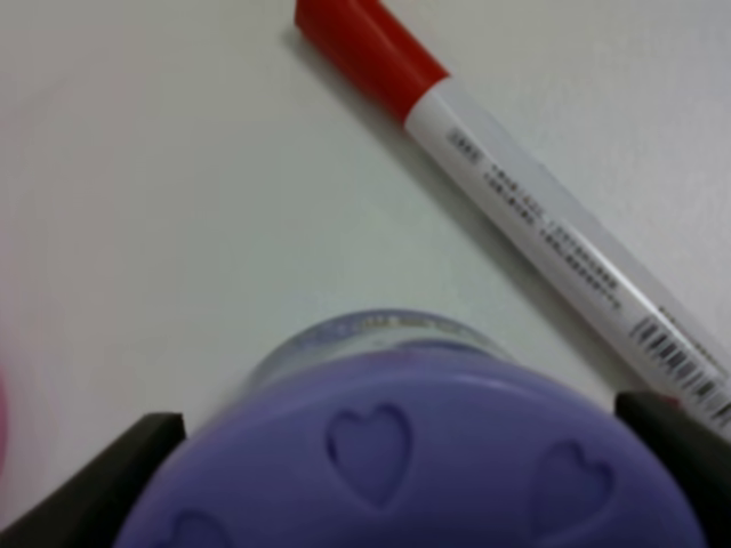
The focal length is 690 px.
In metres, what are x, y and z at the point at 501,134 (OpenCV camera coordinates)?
(0.030, -0.029, 0.150)

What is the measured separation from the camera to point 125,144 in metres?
0.162

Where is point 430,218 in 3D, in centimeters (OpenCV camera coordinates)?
(1.5, -1.2, 15.7)

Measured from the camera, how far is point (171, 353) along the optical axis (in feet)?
0.498

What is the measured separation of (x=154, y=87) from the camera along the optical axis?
16.4cm

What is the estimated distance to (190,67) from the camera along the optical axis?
164mm

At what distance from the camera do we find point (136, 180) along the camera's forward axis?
0.524ft

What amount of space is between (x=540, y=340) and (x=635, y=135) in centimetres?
5.2

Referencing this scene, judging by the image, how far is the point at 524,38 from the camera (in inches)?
6.39

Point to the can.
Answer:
(378, 457)

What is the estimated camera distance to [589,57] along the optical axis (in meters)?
0.162

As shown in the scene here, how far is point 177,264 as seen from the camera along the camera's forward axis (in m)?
0.155

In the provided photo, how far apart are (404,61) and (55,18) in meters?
0.086

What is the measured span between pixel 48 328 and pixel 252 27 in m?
0.083

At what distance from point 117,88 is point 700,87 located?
0.443 ft
